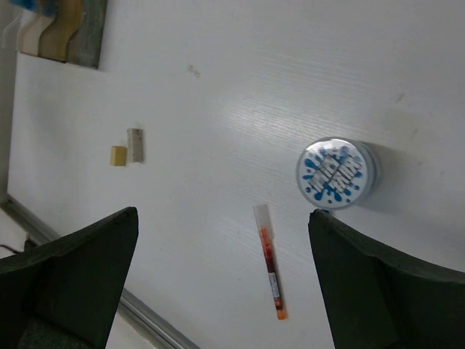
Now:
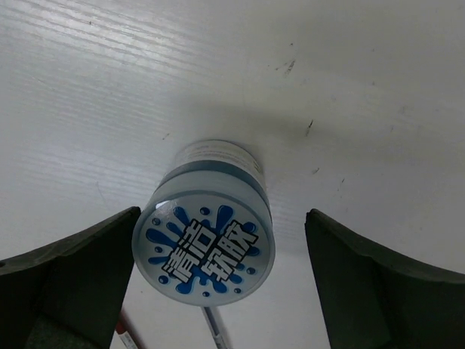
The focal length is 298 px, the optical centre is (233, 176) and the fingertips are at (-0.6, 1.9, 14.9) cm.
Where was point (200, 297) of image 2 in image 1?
[326, 203]
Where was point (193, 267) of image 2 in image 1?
[325, 183]
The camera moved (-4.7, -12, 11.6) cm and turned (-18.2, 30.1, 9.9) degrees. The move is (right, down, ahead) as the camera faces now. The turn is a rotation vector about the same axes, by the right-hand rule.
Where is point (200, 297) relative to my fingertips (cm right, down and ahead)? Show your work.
In image 1: (326, 203)
Lens distortion: small
Without the rotation = (326, 203) rotated by (18.2, -30.1, -9.9) degrees = (160, 103)
Shift in y = 103 - 297 = -194 px
Pixels from centre = 103 - 176 = -73 px
Depth = (focal length * move down - pixels from centre * move ahead) / shift = (298 * (-12) - (-73) * 11.6) / (-194) = (-3576 - (-846.8)) / (-194) = -2729.2 / (-194) = 14.1 cm
Right of the camera = (x - centre x) * depth / focal length = (200 - 233) * 14.1 / 298 = -1.6 cm
Down from the camera = (y - centre y) * depth / focal length = (297 - 176) * 14.1 / 298 = 5.7 cm
From the fingertips = (right, down, depth) - fingertips = (-1.6, 5.7, 14.1) - (-0.6, 1.9, 14.9) = (-1.0, 3.8, -0.8) cm
Between the fingers? no
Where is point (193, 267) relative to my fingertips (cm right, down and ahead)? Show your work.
In image 1: (325, 183)
Lens distortion: small
Without the rotation = (325, 183) rotated by (18.2, -30.1, -9.9) degrees = (156, 82)
Shift in y = 82 - 267 = -185 px
Pixels from centre = 82 - 176 = -94 px
Depth = (focal length * move down - pixels from centre * move ahead) / shift = (298 * (-12) - (-94) * 11.6) / (-185) = (-3576 - (-1090.4)) / (-185) = -2485.6 / (-185) = 13.4 cm
Right of the camera = (x - centre x) * depth / focal length = (193 - 233) * 13.4 / 298 = -1.8 cm
Down from the camera = (y - centre y) * depth / focal length = (267 - 176) * 13.4 / 298 = 4.1 cm
From the fingertips = (right, down, depth) - fingertips = (-1.8, 4.1, 13.4) - (-0.6, 1.9, 14.9) = (-1.2, 2.2, -1.5) cm
Between the fingers? maybe
